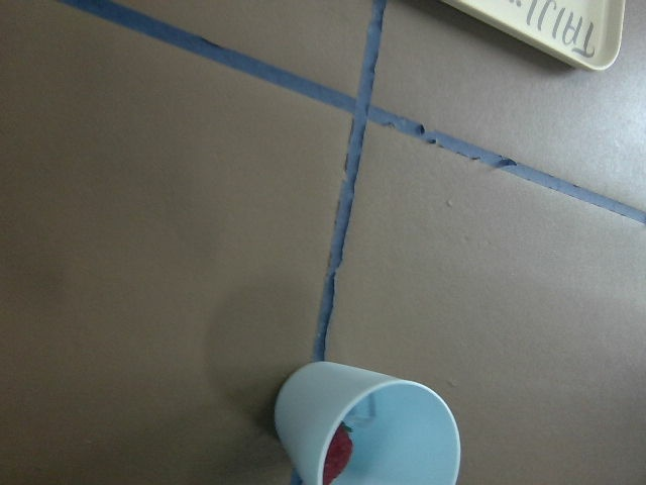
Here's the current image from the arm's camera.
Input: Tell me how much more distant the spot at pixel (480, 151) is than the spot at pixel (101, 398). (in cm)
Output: 9.9 cm
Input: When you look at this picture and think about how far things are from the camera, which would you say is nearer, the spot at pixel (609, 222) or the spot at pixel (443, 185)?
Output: The spot at pixel (443, 185)
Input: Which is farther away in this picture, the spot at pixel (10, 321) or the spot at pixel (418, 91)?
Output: The spot at pixel (418, 91)
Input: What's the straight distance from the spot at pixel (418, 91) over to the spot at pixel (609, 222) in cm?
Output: 21.0 cm
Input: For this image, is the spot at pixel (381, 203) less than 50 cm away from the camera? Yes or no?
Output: Yes
